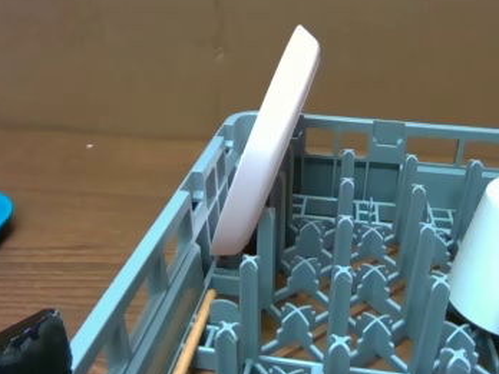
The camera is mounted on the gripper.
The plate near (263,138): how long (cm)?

Tip to tip, the plate near (263,138) measures about 15.4 cm.

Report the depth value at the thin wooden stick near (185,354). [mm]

From where the picture was taken, the thin wooden stick near (185,354) is about 285 mm away.

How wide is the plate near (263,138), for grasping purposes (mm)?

The width of the plate near (263,138) is 24 mm.

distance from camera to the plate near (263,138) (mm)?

The plate near (263,138) is at a depth of 270 mm.

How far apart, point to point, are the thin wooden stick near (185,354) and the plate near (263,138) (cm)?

The vector from the thin wooden stick near (185,354) to the plate near (263,138) has a length of 14.1 cm.

